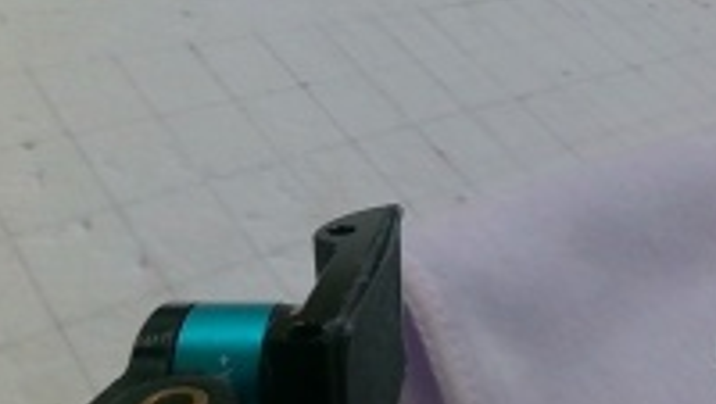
> 10 inches — is point [19, 237] closer than that to the camera? True or false?
True
> i need the depth for point [510, 87]
Answer in inches.
Approximately 9.1 inches
> Depth-wise, point [671, 230] or point [55, 316]: which comes first?
Point [55, 316]
> Can you tell how far point [417, 73] is from the camera (inches)?
Approximately 8.9 inches
